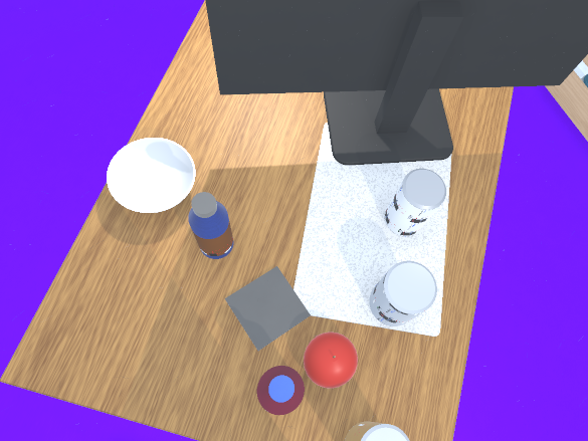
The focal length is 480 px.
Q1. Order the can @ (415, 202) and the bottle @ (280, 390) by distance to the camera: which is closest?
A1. bottle

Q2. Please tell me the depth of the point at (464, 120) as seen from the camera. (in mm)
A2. 863

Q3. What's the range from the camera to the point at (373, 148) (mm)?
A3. 816

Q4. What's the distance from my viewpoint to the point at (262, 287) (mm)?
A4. 724

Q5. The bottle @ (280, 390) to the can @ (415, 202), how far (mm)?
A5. 309

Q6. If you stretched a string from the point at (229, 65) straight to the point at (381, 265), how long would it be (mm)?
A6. 373

